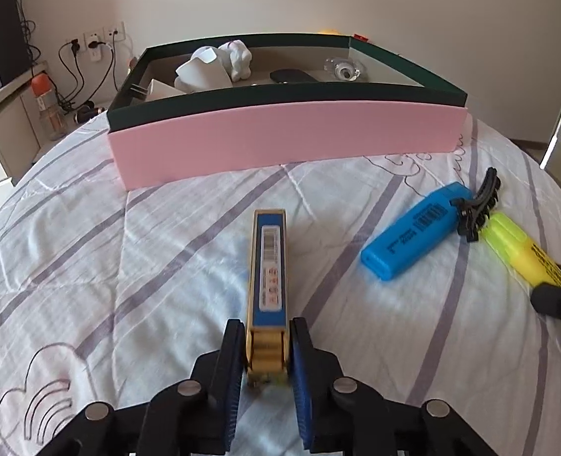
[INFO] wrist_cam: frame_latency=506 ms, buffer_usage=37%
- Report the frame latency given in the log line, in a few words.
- 506 ms
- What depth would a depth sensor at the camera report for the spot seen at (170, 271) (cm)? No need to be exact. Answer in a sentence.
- The spot seen at (170, 271) sits about 14 cm away.
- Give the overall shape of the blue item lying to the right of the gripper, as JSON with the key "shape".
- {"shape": "rectangular"}
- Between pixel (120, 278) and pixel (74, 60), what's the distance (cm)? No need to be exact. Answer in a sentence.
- I'd say 131 cm.
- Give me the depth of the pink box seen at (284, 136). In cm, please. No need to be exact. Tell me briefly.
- 20 cm.
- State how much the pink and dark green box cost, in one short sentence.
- I can't tell its price from the photo.
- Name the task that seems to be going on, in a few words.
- Gripping a small box
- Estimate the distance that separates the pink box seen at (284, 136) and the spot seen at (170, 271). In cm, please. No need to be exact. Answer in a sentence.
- I get 12 cm.
